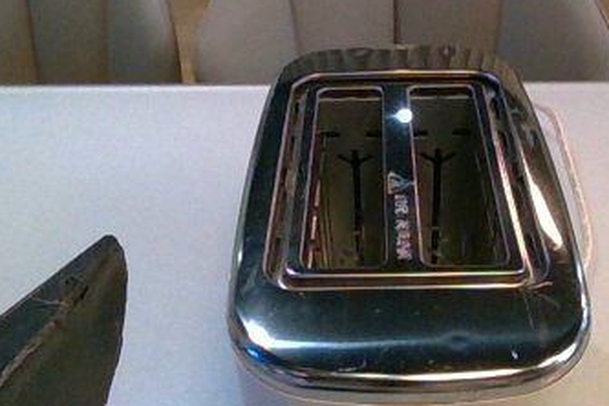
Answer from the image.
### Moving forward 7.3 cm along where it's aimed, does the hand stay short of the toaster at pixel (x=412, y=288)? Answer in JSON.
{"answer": true}

